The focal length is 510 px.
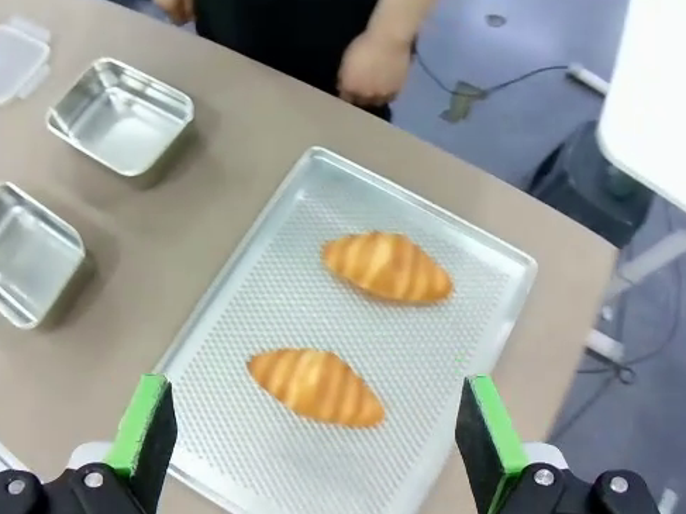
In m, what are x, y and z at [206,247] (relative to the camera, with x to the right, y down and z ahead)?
(-0.156, -0.011, 0.571)

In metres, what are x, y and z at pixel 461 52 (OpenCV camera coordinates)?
(0.461, -0.778, 1.818)

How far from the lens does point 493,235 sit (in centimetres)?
59.1

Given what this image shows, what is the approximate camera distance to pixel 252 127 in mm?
627

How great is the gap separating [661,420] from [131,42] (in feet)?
5.72

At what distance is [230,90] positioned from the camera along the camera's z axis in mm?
646

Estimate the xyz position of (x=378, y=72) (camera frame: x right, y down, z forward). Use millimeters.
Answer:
(50, -251, 665)

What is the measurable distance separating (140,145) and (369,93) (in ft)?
1.06

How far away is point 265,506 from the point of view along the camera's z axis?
47.9 cm

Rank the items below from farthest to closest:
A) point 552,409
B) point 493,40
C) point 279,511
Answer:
point 493,40 > point 552,409 > point 279,511

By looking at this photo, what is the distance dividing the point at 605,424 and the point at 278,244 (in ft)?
4.26

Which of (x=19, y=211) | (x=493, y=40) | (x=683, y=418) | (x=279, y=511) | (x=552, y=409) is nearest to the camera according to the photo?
(x=279, y=511)

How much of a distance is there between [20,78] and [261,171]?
0.44 meters

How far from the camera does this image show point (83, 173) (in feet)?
1.96

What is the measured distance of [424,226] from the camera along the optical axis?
0.59 metres

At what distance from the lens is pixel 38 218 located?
22.21 inches

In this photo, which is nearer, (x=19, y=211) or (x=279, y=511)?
(x=279, y=511)

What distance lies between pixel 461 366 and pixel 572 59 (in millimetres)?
1798

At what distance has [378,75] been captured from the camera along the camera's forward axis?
668mm

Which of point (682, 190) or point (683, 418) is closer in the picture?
point (682, 190)

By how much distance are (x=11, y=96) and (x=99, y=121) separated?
179mm

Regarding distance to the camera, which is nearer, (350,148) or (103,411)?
(103,411)

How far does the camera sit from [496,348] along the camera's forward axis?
1.761ft
